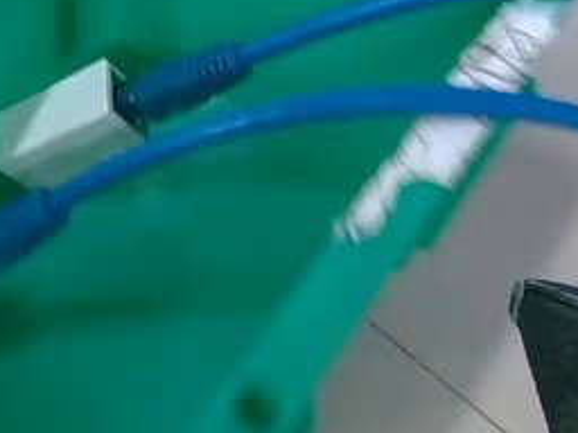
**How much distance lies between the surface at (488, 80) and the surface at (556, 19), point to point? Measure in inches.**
0.8 in.

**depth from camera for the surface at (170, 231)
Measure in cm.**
21.3 cm.

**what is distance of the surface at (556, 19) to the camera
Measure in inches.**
7.0 in.

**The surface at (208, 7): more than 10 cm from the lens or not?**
Yes.

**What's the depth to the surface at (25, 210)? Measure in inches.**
6.4 in.

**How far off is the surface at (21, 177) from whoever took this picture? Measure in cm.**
19.4 cm.

